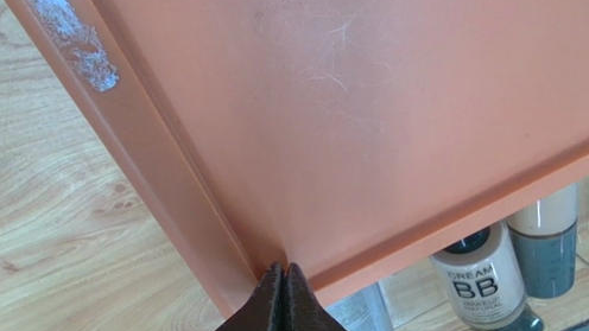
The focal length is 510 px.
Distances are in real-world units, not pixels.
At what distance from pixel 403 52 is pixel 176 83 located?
58 millimetres

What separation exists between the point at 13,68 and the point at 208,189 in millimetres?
162

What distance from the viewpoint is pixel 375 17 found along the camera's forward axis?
129mm

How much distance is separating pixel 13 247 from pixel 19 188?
3.7cm

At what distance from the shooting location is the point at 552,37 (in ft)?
0.47

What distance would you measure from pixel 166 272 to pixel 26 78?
134 mm

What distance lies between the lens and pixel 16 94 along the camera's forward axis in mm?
244

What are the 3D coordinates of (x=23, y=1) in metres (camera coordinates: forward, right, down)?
(0.099, -0.052, -0.031)

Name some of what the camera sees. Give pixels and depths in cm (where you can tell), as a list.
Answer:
- BB cream tube (482, 284)
- orange lid (390, 71): 13.6 cm

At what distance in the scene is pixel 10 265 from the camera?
27.9 cm

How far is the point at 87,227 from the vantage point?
282 millimetres

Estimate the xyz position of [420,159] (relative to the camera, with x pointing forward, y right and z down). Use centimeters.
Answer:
(14.9, 3.6, -0.1)

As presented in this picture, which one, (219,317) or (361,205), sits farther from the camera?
(219,317)

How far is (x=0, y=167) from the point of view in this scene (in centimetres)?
25.6

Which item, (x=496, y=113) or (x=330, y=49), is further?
(x=496, y=113)

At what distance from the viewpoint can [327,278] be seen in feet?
0.50

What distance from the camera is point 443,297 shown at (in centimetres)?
38.6
